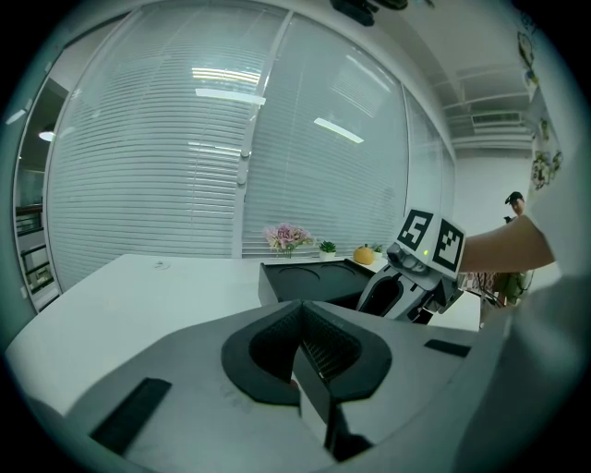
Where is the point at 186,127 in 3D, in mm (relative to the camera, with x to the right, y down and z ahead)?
(-380, -378, 334)

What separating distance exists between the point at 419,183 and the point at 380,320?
1391 millimetres

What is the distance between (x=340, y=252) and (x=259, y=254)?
39.6 cm

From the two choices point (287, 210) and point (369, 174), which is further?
point (369, 174)

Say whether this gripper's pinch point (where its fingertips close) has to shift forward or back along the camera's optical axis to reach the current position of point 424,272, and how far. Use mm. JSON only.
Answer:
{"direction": "forward", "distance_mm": 22}

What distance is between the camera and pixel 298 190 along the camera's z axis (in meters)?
0.545

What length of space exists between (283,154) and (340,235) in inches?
17.39

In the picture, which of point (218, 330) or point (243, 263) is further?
point (243, 263)

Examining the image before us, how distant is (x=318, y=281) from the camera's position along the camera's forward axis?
0.265m

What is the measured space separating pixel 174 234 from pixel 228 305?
348 mm

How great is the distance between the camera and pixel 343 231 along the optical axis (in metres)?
0.669

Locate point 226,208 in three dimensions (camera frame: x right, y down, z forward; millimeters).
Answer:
(-242, -95, 450)

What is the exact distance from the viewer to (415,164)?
0.847 meters

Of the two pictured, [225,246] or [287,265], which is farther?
[225,246]

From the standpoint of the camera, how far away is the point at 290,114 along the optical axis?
1.523 ft

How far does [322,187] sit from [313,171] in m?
0.082

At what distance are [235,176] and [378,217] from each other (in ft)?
2.509

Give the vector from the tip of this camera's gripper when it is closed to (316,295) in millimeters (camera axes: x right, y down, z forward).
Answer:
(24, 45, 107)

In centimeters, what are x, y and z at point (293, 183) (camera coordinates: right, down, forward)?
(-1.3, -20.7, 53.1)

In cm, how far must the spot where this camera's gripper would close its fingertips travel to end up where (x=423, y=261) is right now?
13.9

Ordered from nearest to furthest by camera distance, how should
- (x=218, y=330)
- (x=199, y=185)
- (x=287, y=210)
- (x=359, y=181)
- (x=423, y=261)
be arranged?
(x=218, y=330) → (x=423, y=261) → (x=199, y=185) → (x=287, y=210) → (x=359, y=181)

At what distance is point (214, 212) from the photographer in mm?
437

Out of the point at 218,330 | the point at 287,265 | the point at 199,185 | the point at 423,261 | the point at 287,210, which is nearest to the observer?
the point at 218,330

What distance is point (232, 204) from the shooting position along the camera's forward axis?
0.454m

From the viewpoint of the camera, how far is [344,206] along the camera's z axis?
25.38 inches

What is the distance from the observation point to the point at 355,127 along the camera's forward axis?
587 millimetres

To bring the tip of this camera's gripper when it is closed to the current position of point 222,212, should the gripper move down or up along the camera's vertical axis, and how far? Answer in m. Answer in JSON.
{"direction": "up", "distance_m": 0.135}
